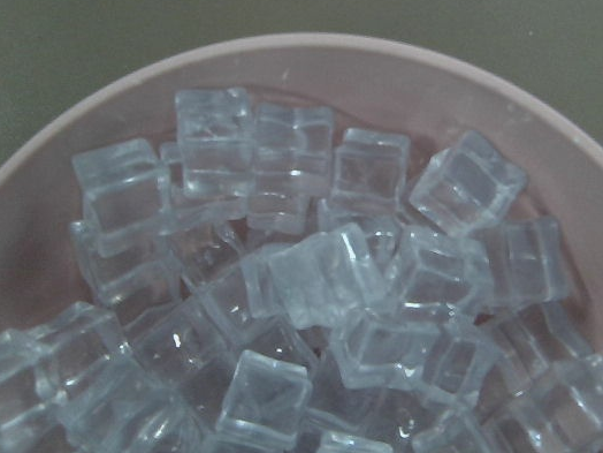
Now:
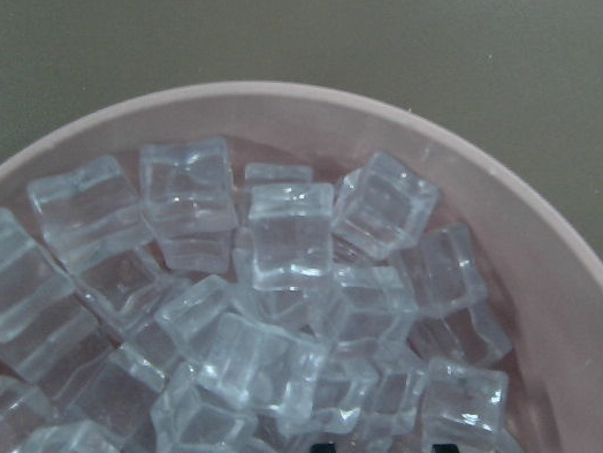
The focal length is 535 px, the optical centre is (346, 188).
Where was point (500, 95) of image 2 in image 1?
[539, 74]
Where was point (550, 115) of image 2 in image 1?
[591, 94]
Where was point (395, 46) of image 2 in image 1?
[432, 25]
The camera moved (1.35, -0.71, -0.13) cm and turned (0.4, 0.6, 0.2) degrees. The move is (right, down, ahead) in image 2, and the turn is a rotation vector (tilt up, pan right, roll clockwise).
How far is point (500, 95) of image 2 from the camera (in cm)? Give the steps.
Match in image 1: (539, 74)
Lens distortion: small
Without the rotation = (539, 74) rotated by (-0.4, -0.6, -0.2) degrees = (532, 78)
Shift in x = 532 - 500 = 32 px
Pixels from centre = 532 - 346 = 186 px
Depth = (focal length × move right - pixels from centre × move ahead) / shift = (535 × 1.35 - 186 × (-0.13)) / 32 = (722.25 - (-24.18)) / 32 = 746.43 / 32 = 23.3 cm
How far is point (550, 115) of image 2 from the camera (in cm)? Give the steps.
Match in image 1: (591, 94)
Lens distortion: small
Without the rotation = (591, 94) rotated by (-0.4, -0.6, -0.2) degrees = (584, 97)
Shift in x = 584 - 550 = 34 px
Pixels from centre = 584 - 346 = 238 px
Depth = (focal length × move right - pixels from centre × move ahead) / shift = (535 × 1.35 - 238 × (-0.13)) / 34 = (722.25 - (-30.94)) / 34 = 753.19 / 34 = 22.2 cm
